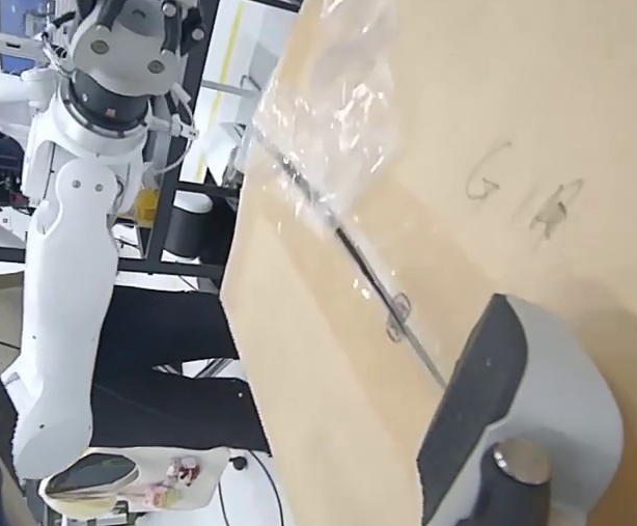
Calculate the distance from the tape at (330, 74) to point (362, 339).
0.119 m
In this picture, how far from the camera is point (379, 32)?
0.193 m
camera to point (463, 402) distance pls
0.094 m
Length of the straight line joining point (415, 416) and point (379, 32)?
0.140 m
how far is point (463, 402) from point (36, 261) in real life
0.448 m
